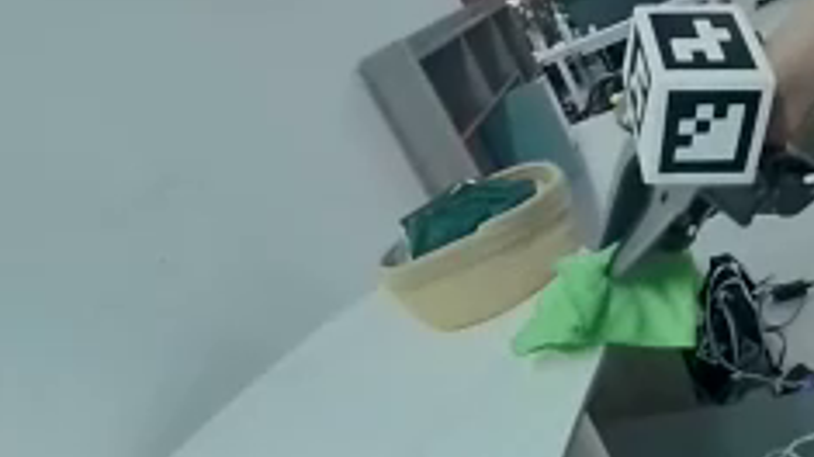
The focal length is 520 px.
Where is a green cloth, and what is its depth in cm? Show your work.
Position in the image: (583, 309)
Endpoints: (603, 251), (607, 344)
Apparent size = sqrt((607 - 603)^2 + (344 - 251)^2) = 93 px
Physical size ≈ 7.4 cm
Depth = focal length * physical size / apparent size = 520 * 7.4 / 93 = 41.4 cm
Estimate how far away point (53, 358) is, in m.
0.515
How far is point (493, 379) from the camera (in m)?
0.429
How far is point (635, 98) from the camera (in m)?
0.300
